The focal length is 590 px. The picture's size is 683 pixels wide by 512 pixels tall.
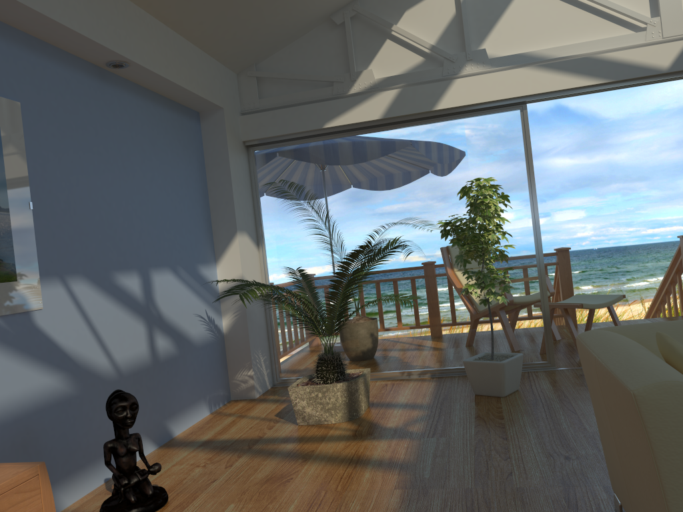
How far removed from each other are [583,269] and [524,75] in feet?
23.1

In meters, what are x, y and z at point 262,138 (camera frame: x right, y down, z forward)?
(-0.63, -0.94, 4.72)

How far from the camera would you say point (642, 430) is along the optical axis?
4.45 ft

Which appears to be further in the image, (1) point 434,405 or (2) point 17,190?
(1) point 434,405

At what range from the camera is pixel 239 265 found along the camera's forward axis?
175 inches

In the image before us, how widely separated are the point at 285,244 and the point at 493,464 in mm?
2652

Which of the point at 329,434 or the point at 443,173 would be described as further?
the point at 443,173

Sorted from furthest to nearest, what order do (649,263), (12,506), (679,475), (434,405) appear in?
(649,263), (434,405), (12,506), (679,475)

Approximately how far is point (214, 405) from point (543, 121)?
8.51m

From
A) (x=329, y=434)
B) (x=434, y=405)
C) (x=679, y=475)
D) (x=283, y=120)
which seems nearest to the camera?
(x=679, y=475)

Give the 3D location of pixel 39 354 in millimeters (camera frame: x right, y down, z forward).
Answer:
(-1343, 437, 2626)

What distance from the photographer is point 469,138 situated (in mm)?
4464

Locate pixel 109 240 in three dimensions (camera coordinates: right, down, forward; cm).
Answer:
(-126, -9, 322)

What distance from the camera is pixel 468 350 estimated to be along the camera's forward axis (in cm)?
451

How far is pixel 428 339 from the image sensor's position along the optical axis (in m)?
4.57

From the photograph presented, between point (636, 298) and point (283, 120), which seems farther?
point (636, 298)

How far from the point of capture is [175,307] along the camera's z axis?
151 inches

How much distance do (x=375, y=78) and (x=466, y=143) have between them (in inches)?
33.9

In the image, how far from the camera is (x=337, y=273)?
340 cm

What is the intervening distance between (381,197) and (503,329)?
1368 mm

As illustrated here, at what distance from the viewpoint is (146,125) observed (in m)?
3.72

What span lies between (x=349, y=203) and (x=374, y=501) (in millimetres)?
2692

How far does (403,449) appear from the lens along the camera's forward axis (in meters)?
2.98
